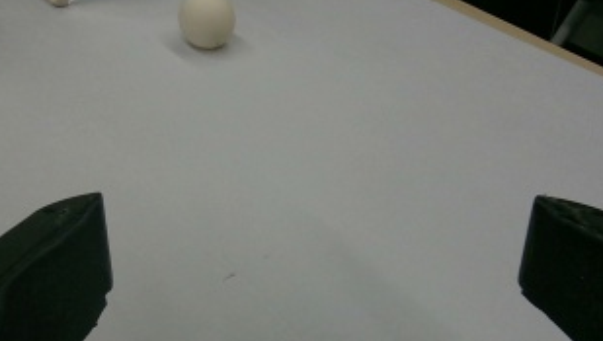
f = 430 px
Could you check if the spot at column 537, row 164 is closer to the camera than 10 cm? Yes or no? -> no
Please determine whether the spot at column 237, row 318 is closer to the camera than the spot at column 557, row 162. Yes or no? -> yes
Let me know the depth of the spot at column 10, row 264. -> I'd say 5.8 cm.
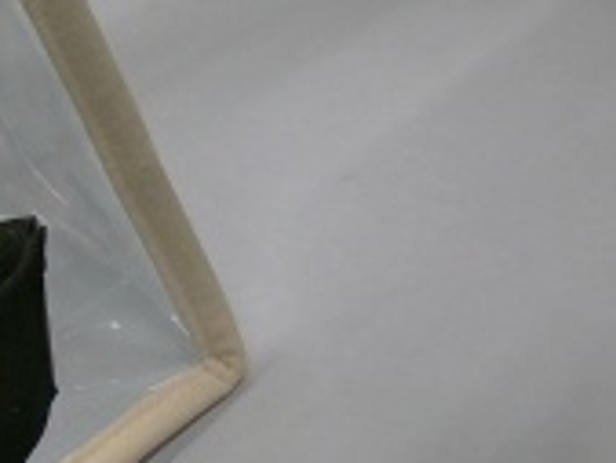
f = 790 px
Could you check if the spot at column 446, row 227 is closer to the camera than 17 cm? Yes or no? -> no
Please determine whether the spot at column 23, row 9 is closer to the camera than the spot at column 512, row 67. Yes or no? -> yes
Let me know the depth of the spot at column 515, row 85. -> I'd say 26.6 cm.
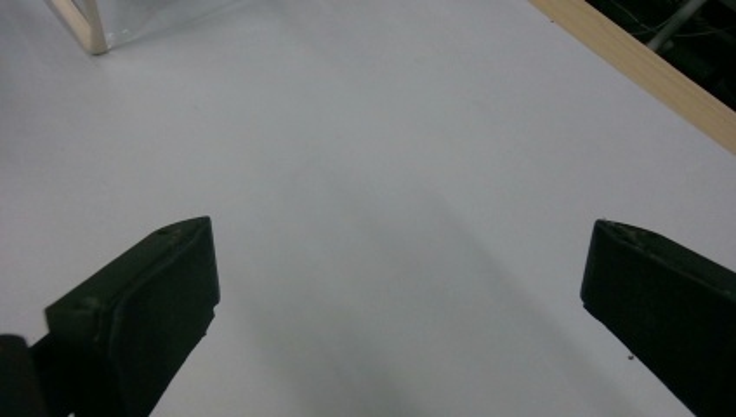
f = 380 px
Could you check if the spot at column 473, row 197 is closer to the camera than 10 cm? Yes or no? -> no
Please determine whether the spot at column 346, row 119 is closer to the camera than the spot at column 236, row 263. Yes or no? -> no
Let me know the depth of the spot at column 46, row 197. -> I'd say 19.5 cm.
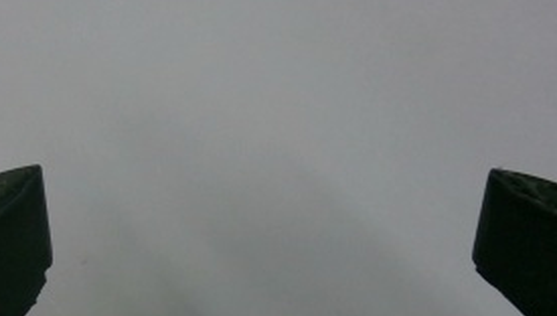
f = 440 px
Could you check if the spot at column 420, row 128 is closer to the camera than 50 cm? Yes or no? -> yes
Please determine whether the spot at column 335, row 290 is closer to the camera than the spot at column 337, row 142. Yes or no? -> yes
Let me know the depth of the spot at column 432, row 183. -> I'd say 20.6 cm.
